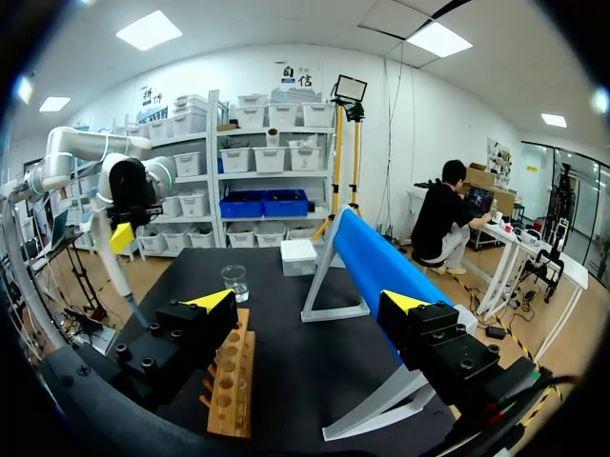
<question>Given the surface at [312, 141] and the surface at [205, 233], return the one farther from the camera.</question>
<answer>the surface at [205, 233]</answer>
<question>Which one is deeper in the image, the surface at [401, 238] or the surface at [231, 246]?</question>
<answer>the surface at [401, 238]</answer>
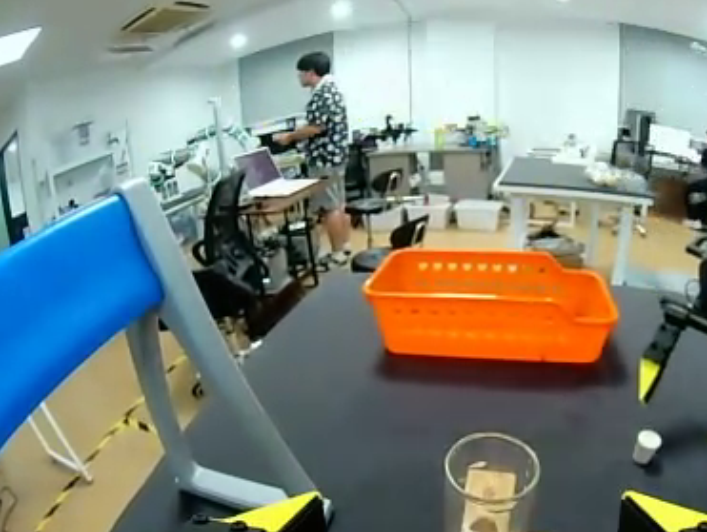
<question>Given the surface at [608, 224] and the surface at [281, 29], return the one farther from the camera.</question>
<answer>the surface at [281, 29]</answer>
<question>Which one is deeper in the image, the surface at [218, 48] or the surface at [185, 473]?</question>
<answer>the surface at [218, 48]</answer>
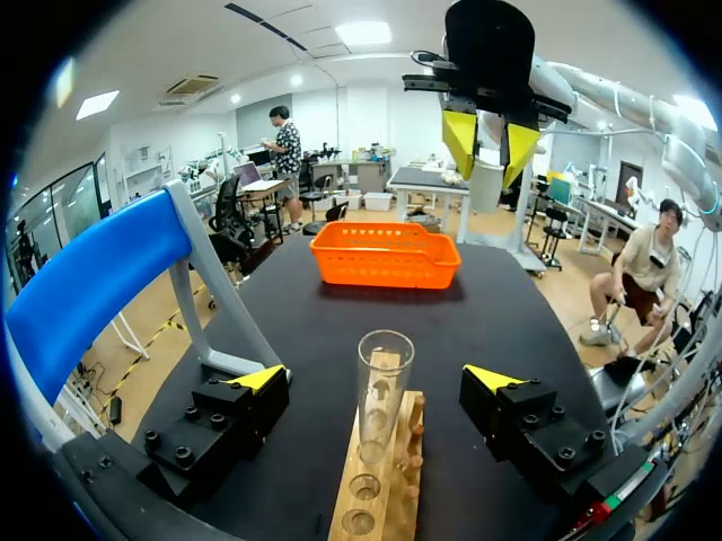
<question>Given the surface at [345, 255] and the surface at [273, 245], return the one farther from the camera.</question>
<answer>the surface at [273, 245]</answer>
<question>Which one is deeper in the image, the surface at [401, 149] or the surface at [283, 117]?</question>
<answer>the surface at [401, 149]</answer>
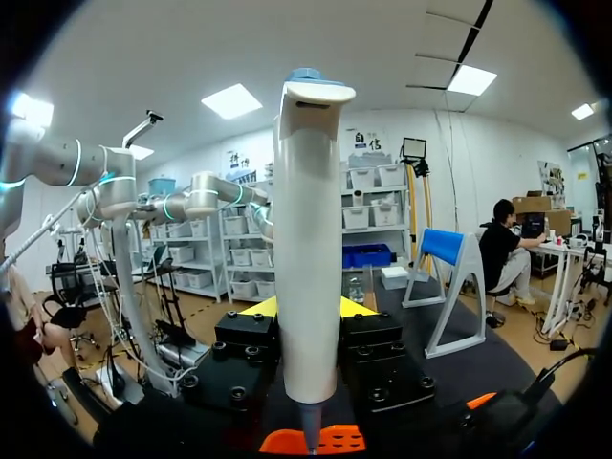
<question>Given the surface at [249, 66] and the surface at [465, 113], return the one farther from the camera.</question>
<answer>the surface at [465, 113]</answer>
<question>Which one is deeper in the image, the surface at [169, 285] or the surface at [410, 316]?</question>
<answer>the surface at [169, 285]</answer>
